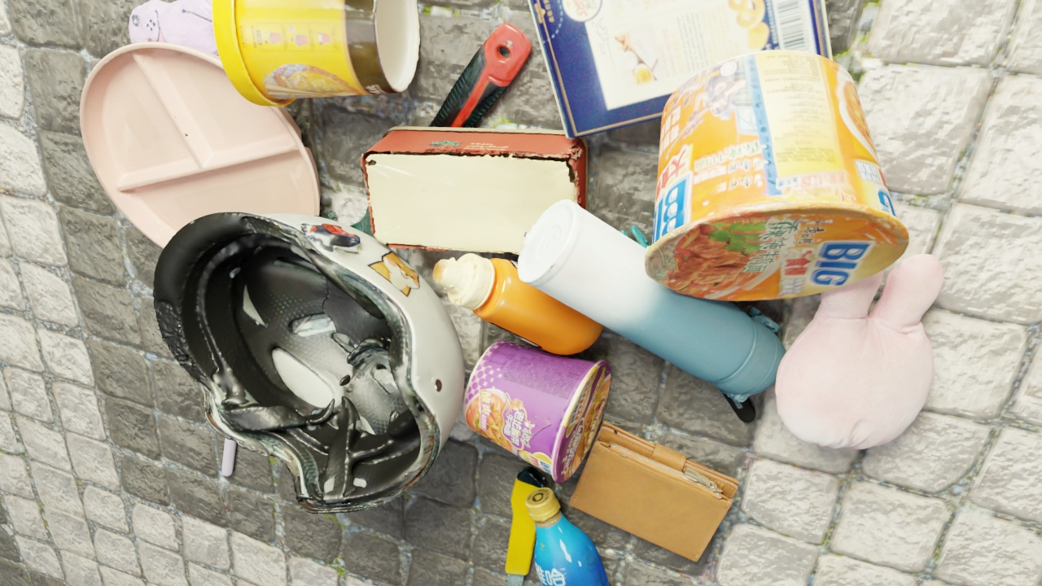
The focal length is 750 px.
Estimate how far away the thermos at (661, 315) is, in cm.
54.4
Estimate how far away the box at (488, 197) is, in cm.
57.7
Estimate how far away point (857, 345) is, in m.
0.515
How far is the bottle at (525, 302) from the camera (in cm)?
58.4
